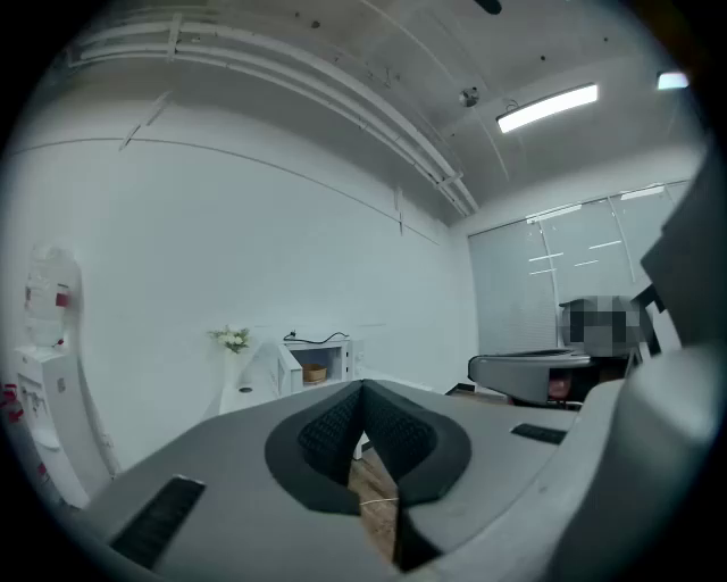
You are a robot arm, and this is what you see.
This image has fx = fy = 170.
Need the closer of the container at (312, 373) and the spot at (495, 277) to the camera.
It looks like the container at (312, 373) is nearer.
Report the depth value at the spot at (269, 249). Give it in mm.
I'd estimate 977 millimetres.
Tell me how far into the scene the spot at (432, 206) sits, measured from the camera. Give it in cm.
254 centimetres or so.
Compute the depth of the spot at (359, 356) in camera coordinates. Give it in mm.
Depth: 874 millimetres.
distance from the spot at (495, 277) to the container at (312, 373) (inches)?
Just about 105 inches.
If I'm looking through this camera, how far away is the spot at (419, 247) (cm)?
Estimated at 204 centimetres.
